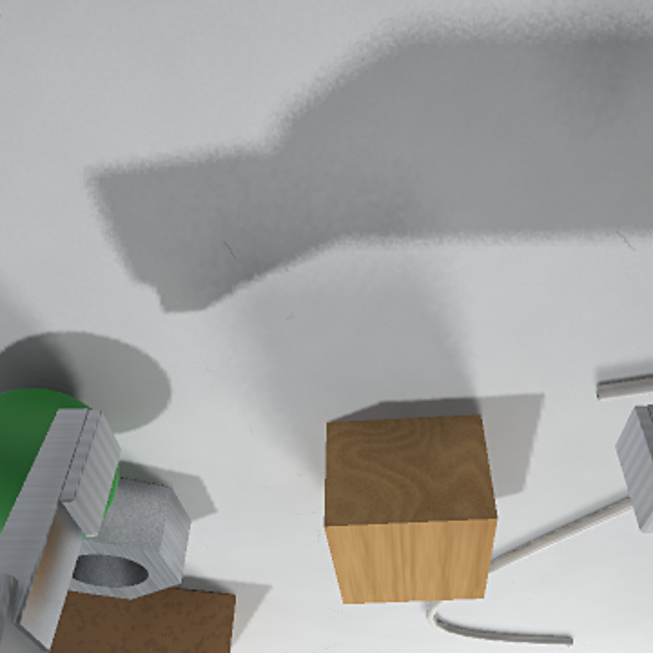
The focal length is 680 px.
the nut lateral offset from jaws: 64 millimeters left
fingers to the nut forward along the tool axis: 12 millimeters
finger-to-block at x=409, y=508 gap: 41 millimeters
finger-to-spot at pixel x=604, y=24 gap: 78 millimeters
measured fingertip distance to the spot at pixel x=0, y=20: 89 millimeters
the spot at pixel x=28, y=91 distance (gripper tips): 81 millimeters
